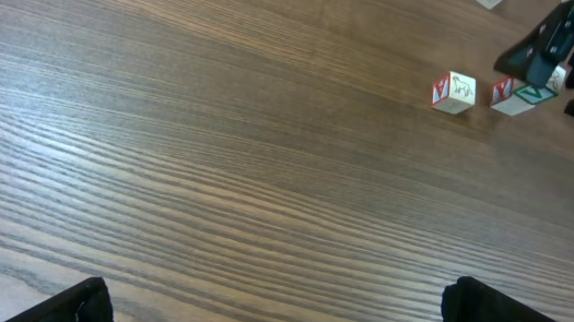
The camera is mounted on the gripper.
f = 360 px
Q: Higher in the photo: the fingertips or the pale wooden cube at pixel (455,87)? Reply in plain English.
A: In the photo, the pale wooden cube at pixel (455,87) appears higher than the fingertips.
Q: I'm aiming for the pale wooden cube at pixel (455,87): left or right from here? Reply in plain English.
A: From what I can see, right.
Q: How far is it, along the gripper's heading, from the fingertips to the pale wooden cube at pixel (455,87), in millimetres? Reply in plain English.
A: 278 mm.
